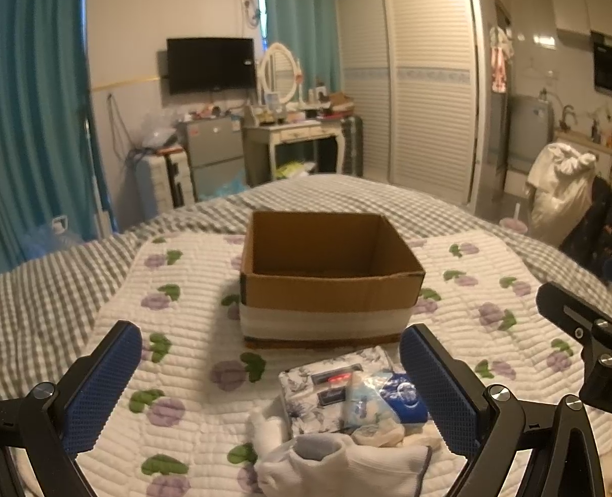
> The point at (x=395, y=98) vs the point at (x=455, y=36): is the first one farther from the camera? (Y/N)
Y.
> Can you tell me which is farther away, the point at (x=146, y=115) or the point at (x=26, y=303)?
point at (x=146, y=115)
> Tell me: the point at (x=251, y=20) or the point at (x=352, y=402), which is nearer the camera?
point at (x=352, y=402)
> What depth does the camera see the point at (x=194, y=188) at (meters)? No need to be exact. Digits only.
1.9
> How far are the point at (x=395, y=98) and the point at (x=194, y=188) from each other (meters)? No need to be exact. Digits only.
1.9
